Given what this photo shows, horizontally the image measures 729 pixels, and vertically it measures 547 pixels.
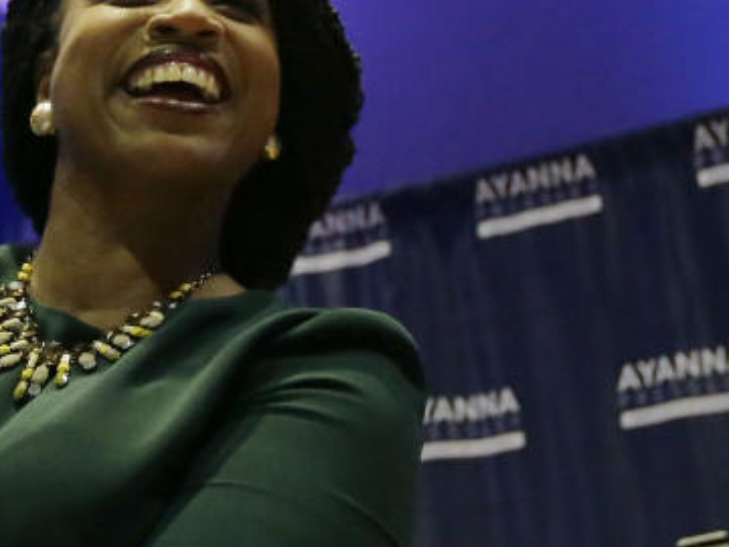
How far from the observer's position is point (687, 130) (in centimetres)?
435

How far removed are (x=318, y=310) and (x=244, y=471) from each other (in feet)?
0.52

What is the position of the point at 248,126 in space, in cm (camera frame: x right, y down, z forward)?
(-8, -10, 137)

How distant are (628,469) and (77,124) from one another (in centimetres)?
300

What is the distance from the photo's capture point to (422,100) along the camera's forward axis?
500 centimetres

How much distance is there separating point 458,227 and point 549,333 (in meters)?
0.35

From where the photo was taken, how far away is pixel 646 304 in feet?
14.2

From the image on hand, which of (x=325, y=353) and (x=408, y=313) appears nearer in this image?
(x=325, y=353)

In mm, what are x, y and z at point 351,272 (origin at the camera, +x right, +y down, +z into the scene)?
(-33, -3, 4705)

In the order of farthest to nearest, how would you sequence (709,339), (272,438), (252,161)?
(709,339)
(252,161)
(272,438)

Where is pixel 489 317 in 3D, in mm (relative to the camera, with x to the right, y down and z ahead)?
(285, 99, 4473)

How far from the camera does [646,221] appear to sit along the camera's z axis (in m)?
4.35

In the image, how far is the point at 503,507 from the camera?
4.33m

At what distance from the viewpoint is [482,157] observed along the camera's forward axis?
486 centimetres

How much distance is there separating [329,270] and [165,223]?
3385mm

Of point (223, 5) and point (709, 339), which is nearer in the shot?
point (223, 5)

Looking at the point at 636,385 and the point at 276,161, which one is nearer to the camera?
the point at 276,161

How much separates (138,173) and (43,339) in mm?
157

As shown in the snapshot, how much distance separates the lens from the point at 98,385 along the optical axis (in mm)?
1127

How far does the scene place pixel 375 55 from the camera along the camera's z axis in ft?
16.7

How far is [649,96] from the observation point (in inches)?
185

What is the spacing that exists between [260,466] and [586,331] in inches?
133

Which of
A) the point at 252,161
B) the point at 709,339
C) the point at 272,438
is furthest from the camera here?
the point at 709,339
